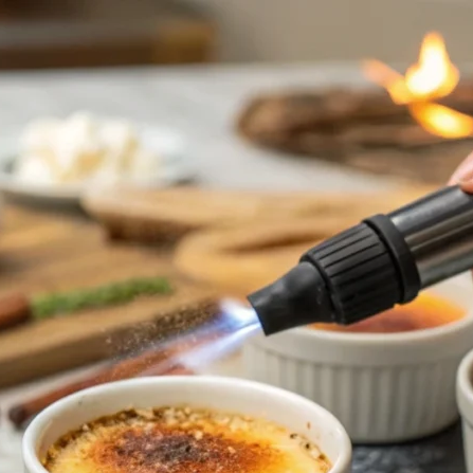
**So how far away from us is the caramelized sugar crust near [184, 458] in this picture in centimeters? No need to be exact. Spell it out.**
fifty-five centimetres

